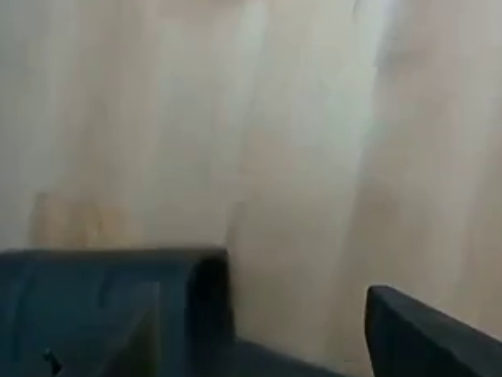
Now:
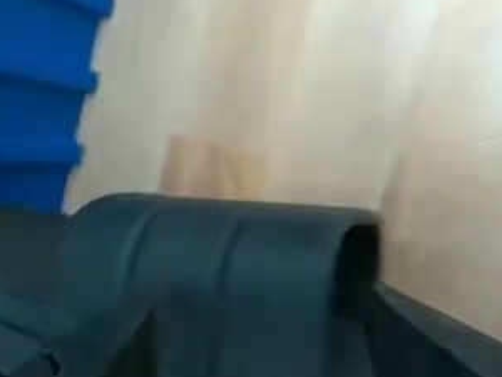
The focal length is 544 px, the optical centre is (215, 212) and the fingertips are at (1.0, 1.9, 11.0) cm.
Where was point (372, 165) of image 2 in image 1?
[214, 206]
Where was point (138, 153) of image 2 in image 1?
[5, 211]
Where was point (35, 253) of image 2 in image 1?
out of view
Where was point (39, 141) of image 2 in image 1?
out of view
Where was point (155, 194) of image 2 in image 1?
[29, 249]
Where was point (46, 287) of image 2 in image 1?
out of view
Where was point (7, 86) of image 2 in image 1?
out of view
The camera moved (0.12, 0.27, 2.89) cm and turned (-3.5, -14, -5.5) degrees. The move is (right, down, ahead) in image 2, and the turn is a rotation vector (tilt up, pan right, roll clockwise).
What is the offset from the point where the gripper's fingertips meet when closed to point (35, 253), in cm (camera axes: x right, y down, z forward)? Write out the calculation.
Match in image 1: out of view, so can't triangulate
Estimated depth ~ 15.2 cm
Right of the camera = (x - centre x) * depth / focal length = (35 - 215) * 15.2 / 544 = -5.0 cm
Down from the camera = (y - centre y) * depth / focal length = (253 - 212) * 15.2 / 544 = 1.1 cm
From the fingertips = (right, down, depth) - fingertips = (-5.0, 1.1, 15.2) - (1.0, 1.9, 11.0) = (-6.0, -0.8, 4.2) cm
Is that point where the fingertips would close? no
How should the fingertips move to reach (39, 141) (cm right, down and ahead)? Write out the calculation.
Match in image 1: out of view, so can't triangulate
Estimated depth ~ 21.7 cm
Right of the camera = (x - centre x) * depth / focal length = (39 - 215) * 21.7 / 544 = -7.0 cm
Down from the camera = (y - centre y) * depth / focal length = (141 - 212) * 21.7 / 544 = -2.8 cm
From the fingertips = (right, down, depth) - fingertips = (-7.0, -2.8, 21.7) - (1.0, 1.9, 11.0) = (-8.0, -4.7, 10.7) cm
Is that point where the fingertips would close? no
